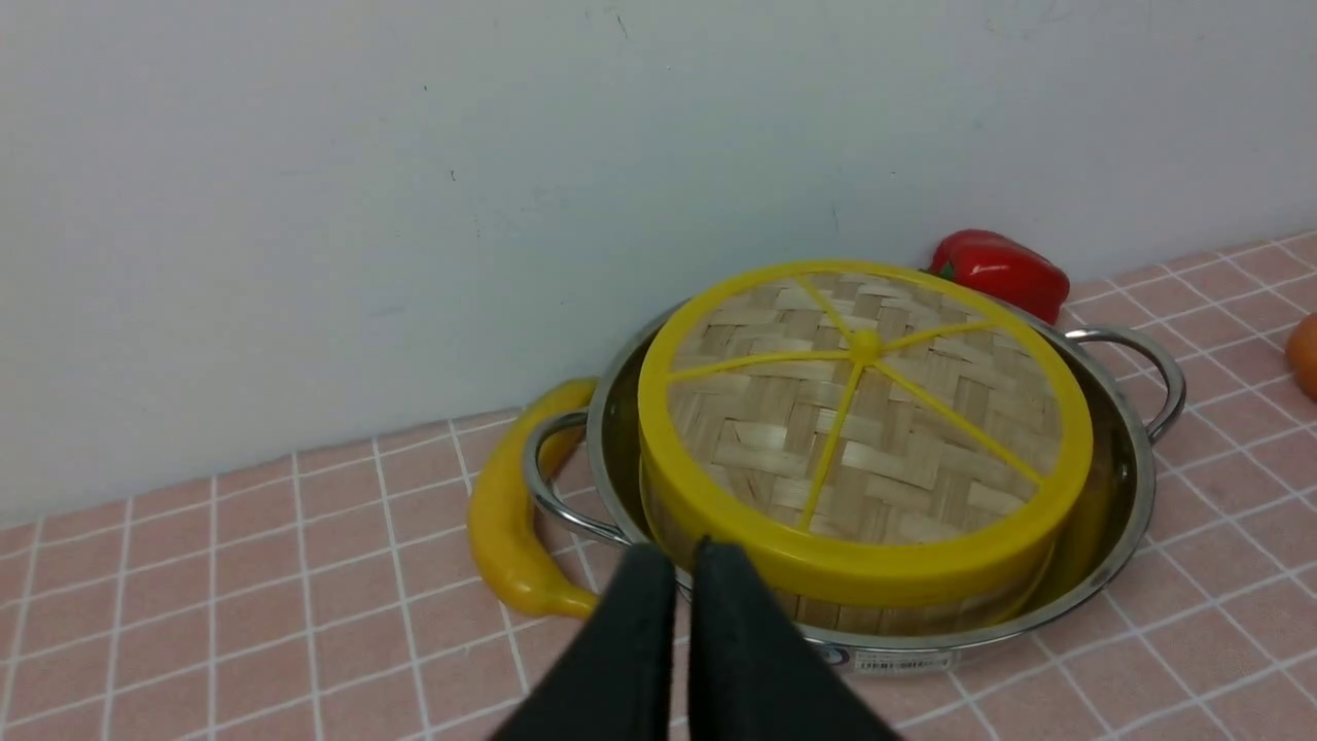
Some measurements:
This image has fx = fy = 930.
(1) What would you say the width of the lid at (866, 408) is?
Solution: about 21.0 centimetres
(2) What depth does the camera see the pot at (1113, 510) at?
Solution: about 43.2 centimetres
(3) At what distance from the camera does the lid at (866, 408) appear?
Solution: about 41.8 centimetres
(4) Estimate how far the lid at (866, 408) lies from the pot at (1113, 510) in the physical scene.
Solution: about 12.7 centimetres
